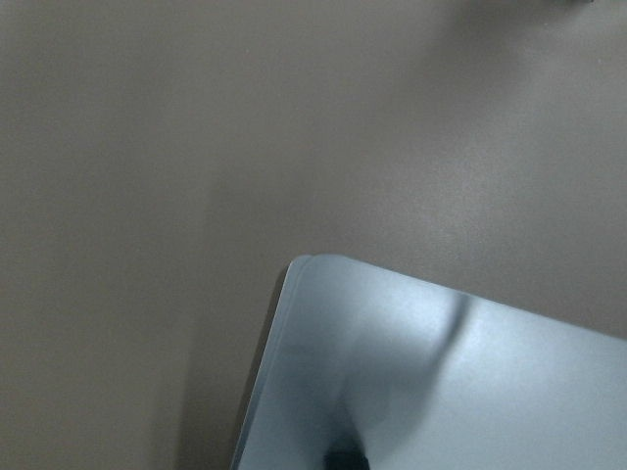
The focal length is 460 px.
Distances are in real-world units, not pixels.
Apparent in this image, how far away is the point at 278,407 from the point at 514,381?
129mm

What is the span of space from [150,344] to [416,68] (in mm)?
239

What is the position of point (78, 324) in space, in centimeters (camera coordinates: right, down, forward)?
(-11.8, 4.4, 22.9)

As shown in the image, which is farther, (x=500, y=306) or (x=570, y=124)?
(x=570, y=124)

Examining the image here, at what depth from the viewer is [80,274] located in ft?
0.775

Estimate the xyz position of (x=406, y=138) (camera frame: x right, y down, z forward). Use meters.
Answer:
(0.058, -0.063, 0.289)

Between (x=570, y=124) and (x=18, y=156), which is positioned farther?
(x=570, y=124)

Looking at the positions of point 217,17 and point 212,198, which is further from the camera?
point 217,17

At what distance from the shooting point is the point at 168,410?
0.225 m

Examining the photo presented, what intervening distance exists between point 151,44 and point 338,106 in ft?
0.398

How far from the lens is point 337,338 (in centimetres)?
24.1

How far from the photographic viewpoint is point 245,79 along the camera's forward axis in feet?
0.930

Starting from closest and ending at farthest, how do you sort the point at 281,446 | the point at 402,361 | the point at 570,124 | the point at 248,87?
1. the point at 281,446
2. the point at 402,361
3. the point at 248,87
4. the point at 570,124

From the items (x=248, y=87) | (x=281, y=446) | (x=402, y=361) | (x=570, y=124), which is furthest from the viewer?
(x=570, y=124)

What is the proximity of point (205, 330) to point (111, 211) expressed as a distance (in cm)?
8.3

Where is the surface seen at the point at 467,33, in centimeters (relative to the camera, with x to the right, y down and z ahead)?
(10.9, -14.4, 32.2)

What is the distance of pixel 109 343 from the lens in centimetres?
22.9

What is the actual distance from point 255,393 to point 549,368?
163mm

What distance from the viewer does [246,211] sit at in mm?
260

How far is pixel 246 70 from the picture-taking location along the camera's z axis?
28.5 centimetres

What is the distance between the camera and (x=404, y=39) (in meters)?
0.312

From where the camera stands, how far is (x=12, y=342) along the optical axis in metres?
0.222

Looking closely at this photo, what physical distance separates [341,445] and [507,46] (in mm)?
287
